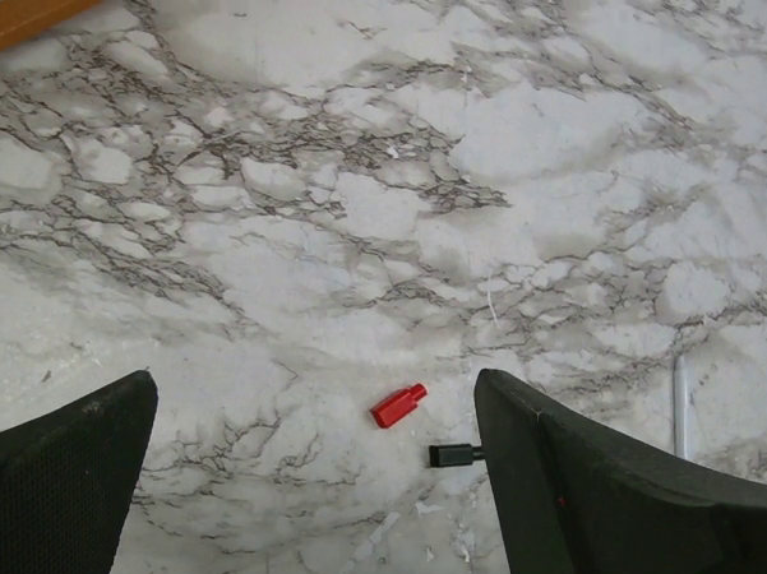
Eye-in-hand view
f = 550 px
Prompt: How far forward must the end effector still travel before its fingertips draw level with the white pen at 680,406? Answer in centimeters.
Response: around 11.8 centimeters

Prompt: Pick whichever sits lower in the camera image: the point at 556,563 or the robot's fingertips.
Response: the point at 556,563

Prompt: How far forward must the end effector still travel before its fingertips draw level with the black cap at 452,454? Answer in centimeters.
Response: around 6.2 centimeters

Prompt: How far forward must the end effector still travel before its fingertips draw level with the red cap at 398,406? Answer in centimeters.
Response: around 8.1 centimeters

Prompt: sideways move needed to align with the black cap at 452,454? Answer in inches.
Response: right: 2.9 inches

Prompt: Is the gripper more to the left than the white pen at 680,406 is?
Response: yes

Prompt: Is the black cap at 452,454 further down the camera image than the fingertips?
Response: yes

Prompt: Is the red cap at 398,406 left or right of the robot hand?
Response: right

